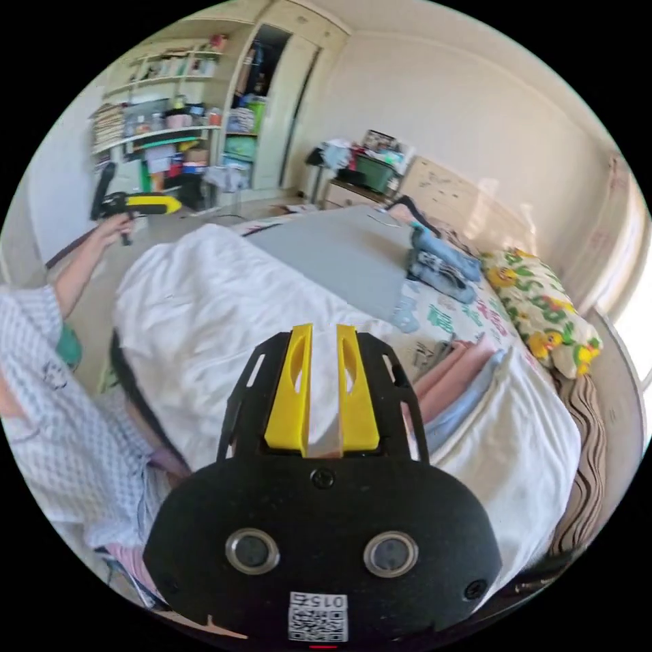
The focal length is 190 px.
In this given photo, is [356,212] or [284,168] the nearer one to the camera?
[356,212]

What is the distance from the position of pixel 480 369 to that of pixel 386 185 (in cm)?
248.1

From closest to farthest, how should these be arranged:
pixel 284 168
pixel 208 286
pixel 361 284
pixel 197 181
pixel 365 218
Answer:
pixel 208 286 < pixel 361 284 < pixel 365 218 < pixel 197 181 < pixel 284 168

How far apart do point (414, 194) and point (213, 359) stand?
270.2cm

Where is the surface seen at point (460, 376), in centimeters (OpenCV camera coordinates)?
(26.8, 9.8, 32.0)

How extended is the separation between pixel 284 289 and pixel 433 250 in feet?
1.941

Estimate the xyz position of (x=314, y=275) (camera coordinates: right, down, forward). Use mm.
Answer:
(-32, -139, 513)

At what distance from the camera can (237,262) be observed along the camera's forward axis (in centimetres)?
46.0

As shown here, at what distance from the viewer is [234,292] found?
15.46 inches

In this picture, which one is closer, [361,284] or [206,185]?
[361,284]

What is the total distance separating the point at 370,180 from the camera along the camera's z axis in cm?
191.2

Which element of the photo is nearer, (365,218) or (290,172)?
(365,218)

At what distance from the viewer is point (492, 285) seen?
1.167 metres

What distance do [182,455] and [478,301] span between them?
1.249 metres

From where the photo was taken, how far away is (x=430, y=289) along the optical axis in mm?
720

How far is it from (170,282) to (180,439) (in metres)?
0.342

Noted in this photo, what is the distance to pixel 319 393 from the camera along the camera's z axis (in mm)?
311

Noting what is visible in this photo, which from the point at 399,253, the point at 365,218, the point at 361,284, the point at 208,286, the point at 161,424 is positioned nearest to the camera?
the point at 161,424

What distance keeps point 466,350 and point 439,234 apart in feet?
5.854

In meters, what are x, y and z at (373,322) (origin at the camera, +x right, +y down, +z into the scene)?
(0.112, -0.009, 0.443)

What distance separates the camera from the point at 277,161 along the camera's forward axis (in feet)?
7.050

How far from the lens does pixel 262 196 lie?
97.10 inches

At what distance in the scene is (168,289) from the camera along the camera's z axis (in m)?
0.343
